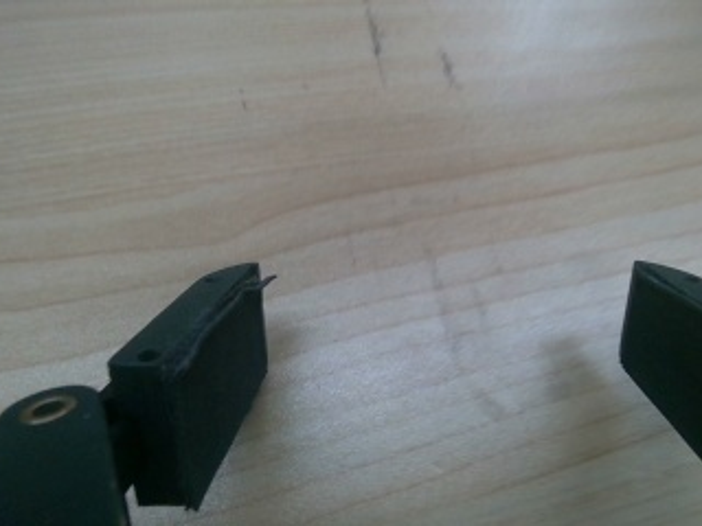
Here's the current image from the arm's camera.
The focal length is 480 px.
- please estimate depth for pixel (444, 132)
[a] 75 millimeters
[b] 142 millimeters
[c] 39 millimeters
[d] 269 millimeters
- [b]
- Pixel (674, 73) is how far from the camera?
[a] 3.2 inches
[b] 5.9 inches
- [b]
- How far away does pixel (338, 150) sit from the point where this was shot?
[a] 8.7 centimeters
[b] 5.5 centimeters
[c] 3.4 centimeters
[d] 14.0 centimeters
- [d]
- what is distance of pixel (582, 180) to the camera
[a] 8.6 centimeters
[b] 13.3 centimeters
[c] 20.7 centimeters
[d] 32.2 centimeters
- [b]
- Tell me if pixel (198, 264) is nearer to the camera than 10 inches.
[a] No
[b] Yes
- [b]
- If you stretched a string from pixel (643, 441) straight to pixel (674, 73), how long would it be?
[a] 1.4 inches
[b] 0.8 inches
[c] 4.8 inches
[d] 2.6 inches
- [c]
